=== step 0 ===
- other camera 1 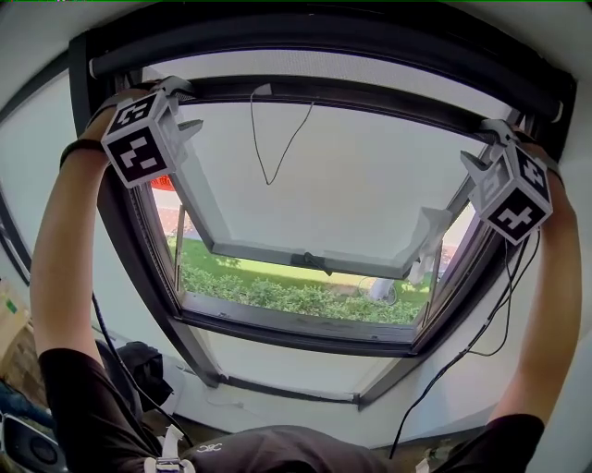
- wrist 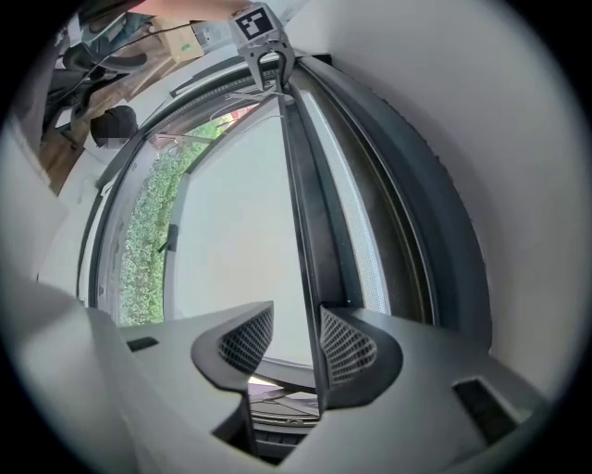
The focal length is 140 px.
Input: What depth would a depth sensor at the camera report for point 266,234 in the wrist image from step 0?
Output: 302mm
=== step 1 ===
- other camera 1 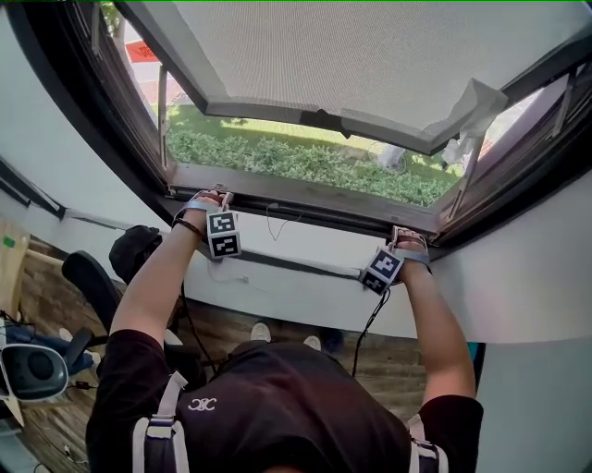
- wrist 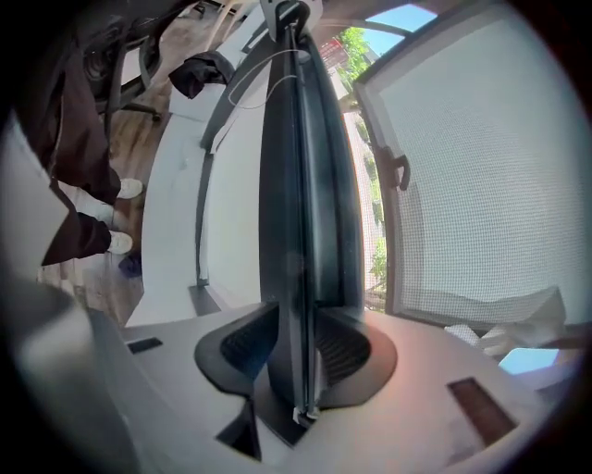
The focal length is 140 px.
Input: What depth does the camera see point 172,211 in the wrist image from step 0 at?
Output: 558mm
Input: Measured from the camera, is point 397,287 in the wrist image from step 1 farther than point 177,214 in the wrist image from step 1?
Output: no
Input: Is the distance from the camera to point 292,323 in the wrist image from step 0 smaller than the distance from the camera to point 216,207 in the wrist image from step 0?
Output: yes
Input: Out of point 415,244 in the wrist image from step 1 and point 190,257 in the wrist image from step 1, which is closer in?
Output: point 415,244 in the wrist image from step 1
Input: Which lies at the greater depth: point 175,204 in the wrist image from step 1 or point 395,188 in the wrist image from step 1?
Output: point 175,204 in the wrist image from step 1
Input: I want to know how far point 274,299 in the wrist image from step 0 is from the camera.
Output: 253mm
